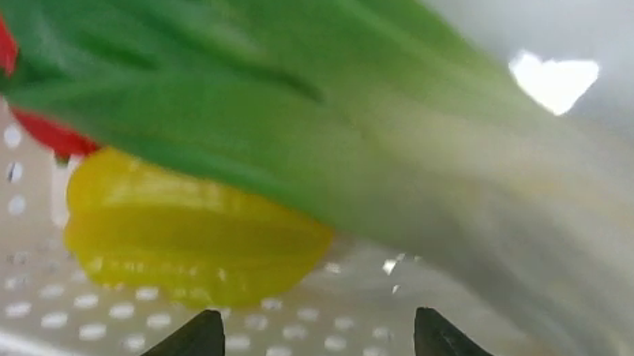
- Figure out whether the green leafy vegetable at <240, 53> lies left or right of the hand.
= left
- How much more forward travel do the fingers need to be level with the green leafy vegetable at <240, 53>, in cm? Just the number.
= 3.2
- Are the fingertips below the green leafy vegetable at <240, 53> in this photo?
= yes
